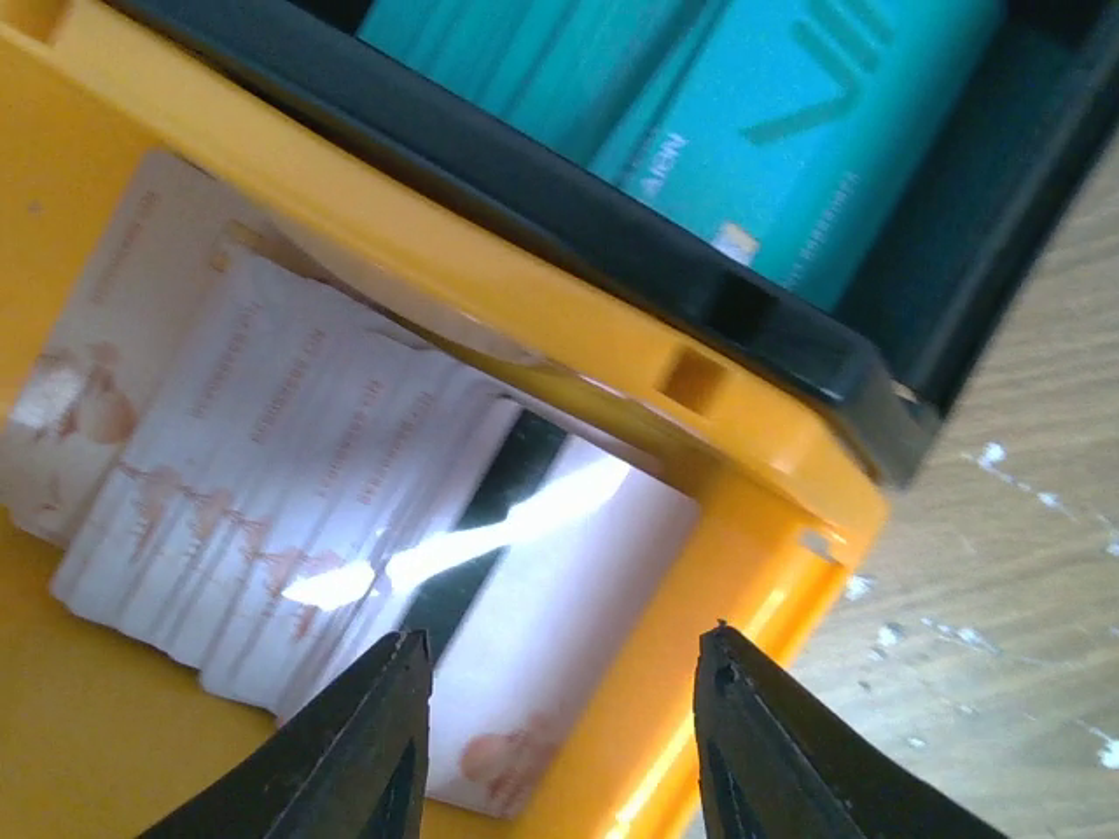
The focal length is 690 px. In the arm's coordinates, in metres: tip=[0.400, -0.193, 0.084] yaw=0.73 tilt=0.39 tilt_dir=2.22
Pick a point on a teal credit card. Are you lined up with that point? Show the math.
Teal credit card: at (794, 130)
Spot straight below the gripper: (554, 577)
Error right in the picture ≈ 0.047 m
Error up in the picture ≈ 0.089 m
Picture right, in the arm's axes = (cos(yaw), sin(yaw)) = (cos(0.73), sin(0.73)) = (0.745, 0.667)
Picture up, in the arm's axes = (-sin(yaw), cos(yaw)) = (-0.667, 0.745)
Move = error right × picture right + error up × picture up = 0.047 × (0.745, 0.667) + 0.089 × (-0.667, 0.745) = (-0.024, 0.098) m
New position = tip + move = (0.400, -0.193) + (-0.024, 0.098) = (0.376, -0.095) m
Distance to move = √((-0.024)² + 0.098²) = 0.101 m
Lined up (within 0.02 m)? 0.101 ≥ 0.02, so no
